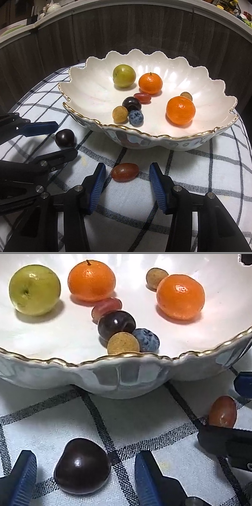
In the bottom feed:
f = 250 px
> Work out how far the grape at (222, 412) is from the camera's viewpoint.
Maybe 145mm.
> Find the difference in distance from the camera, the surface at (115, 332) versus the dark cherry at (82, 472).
67mm behind.
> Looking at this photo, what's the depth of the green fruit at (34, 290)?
It's 192mm away.
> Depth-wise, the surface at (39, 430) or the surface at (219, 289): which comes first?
Looks like the surface at (39, 430).
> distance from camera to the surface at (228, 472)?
132mm from the camera.
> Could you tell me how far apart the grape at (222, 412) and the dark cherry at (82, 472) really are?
90mm or so.
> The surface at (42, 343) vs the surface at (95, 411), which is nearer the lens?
The surface at (95, 411), by the look of it.
